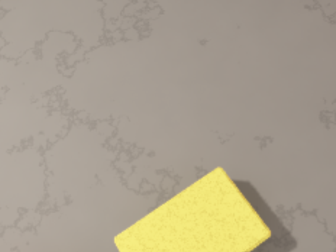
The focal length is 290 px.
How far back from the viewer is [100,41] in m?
0.314

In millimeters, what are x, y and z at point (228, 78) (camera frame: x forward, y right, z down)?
(274, 57, -42)

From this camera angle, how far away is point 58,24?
0.332 m

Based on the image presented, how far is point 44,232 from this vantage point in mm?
235

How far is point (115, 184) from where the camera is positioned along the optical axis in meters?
0.244

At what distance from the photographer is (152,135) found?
0.259 m

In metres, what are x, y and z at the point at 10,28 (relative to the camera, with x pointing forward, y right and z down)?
(0.338, -0.162, -0.099)

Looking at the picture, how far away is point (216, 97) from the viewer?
0.876 ft

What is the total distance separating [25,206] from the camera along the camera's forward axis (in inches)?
9.72

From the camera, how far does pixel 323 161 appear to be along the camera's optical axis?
0.745ft

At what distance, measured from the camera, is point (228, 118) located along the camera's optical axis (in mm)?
256

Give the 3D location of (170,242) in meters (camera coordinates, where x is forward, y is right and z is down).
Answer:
(0.187, 0.002, 0.078)
